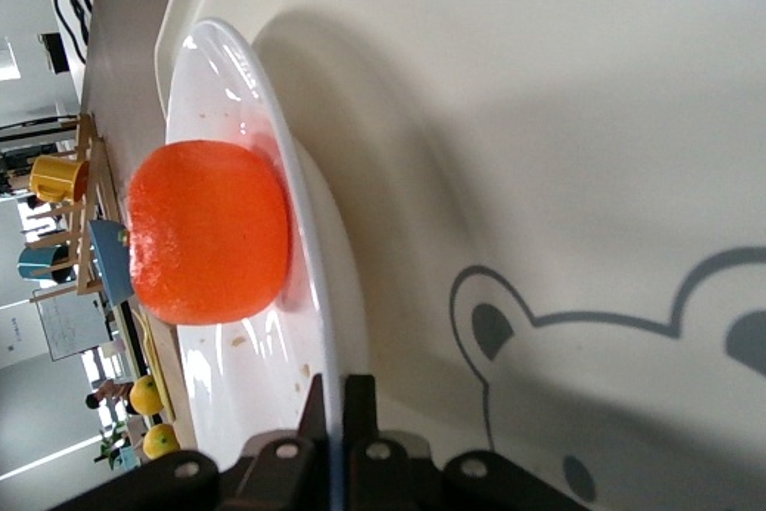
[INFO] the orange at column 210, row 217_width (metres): 0.057
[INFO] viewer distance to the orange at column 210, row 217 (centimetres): 20.6
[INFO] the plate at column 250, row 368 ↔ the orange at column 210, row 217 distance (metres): 0.112
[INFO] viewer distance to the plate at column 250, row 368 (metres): 0.286
